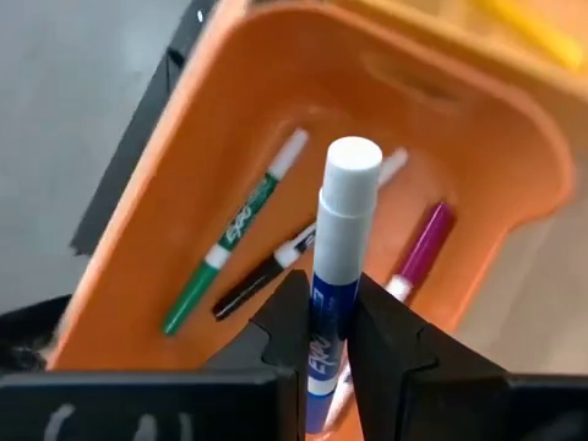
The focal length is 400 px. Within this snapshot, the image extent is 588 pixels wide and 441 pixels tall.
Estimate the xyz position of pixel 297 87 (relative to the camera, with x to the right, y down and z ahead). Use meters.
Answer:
(0.001, -0.067, 0.201)

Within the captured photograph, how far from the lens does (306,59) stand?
176mm

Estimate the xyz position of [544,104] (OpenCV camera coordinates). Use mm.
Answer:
(108, -50, 169)

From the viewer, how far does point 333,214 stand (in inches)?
2.95

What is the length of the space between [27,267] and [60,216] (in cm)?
17.9

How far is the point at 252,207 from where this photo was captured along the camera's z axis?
21.5 centimetres

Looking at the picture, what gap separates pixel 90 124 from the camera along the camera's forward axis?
1122 mm

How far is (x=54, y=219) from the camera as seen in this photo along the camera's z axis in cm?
112.6

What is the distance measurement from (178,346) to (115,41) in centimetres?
115.7

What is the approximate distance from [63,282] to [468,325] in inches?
46.38

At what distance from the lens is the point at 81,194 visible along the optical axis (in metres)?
1.117

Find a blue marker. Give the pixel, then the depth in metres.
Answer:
[337,276], 0.083 metres

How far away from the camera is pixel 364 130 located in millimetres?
215

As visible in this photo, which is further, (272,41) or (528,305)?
(528,305)

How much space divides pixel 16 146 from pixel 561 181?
53.73 inches

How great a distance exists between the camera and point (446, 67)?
14.5 centimetres

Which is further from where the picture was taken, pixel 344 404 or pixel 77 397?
pixel 344 404

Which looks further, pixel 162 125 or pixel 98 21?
pixel 98 21
